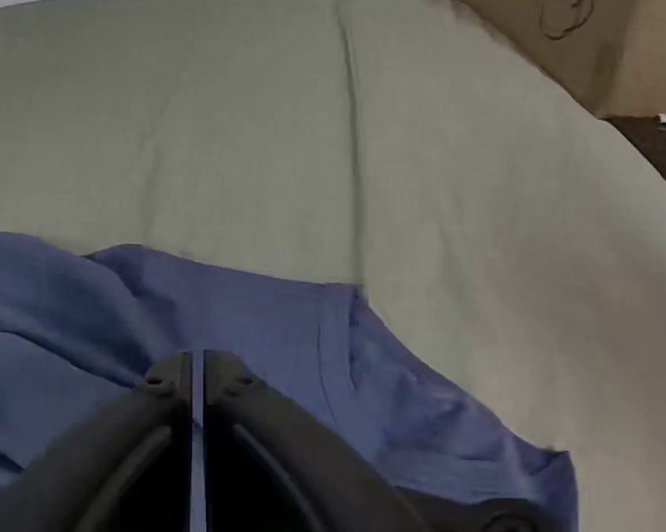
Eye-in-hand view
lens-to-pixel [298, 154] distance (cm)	41
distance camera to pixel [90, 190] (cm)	34
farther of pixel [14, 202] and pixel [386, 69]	pixel [386, 69]
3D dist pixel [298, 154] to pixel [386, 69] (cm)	23
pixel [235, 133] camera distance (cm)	42
